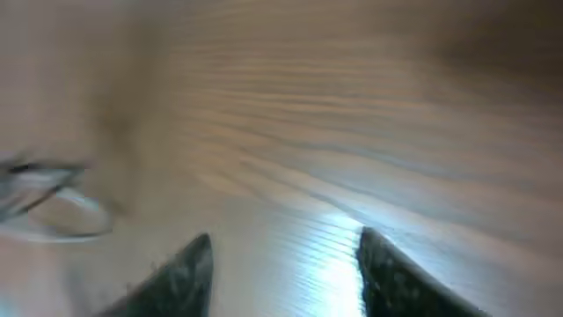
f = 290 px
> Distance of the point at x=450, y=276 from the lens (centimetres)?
17.0 centimetres
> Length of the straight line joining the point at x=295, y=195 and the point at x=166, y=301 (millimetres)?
162 millimetres
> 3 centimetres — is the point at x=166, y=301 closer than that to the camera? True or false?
False
